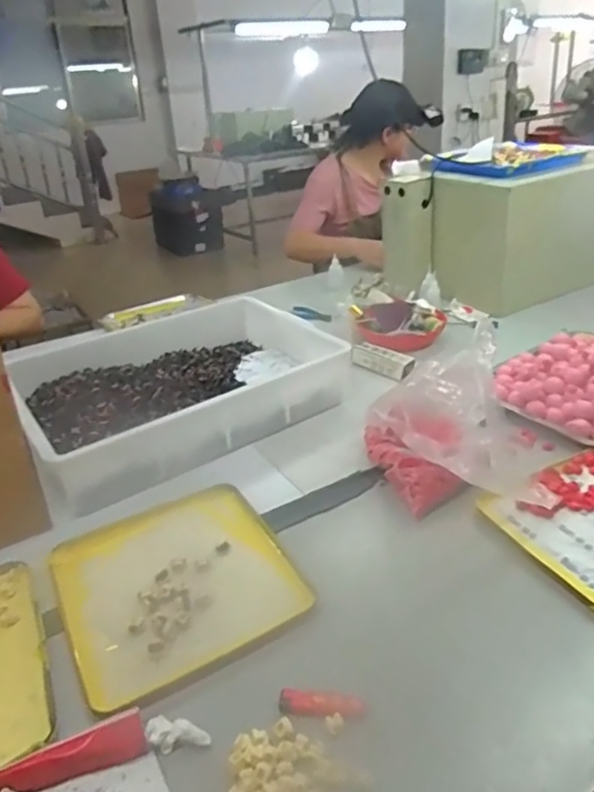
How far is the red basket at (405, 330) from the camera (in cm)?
122.8
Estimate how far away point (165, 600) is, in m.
0.653
